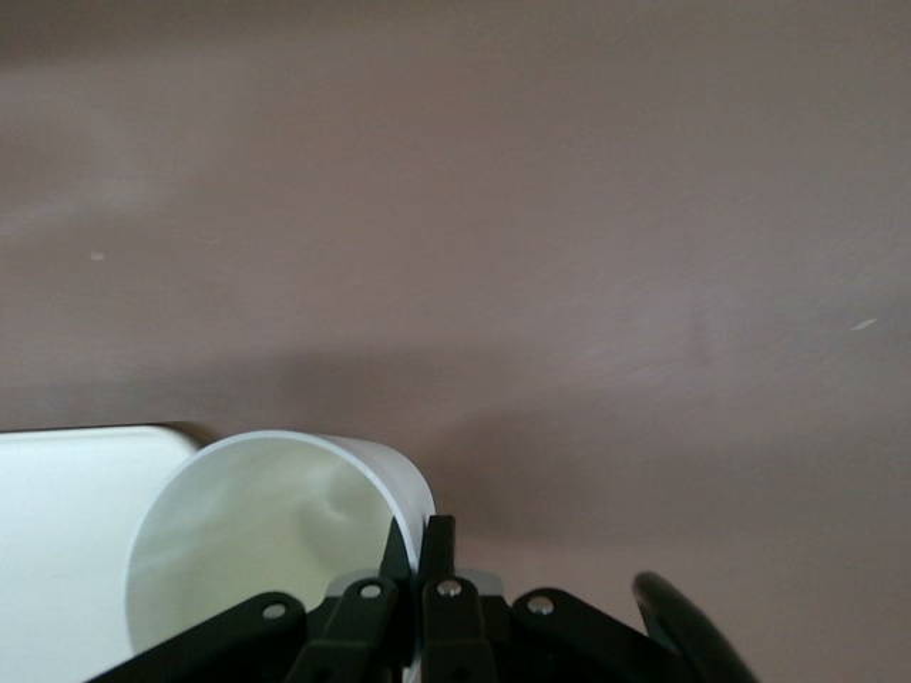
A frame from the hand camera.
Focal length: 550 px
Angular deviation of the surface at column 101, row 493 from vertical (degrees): 89 deg
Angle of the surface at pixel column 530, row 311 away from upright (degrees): 90 deg
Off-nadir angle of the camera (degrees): 5 deg
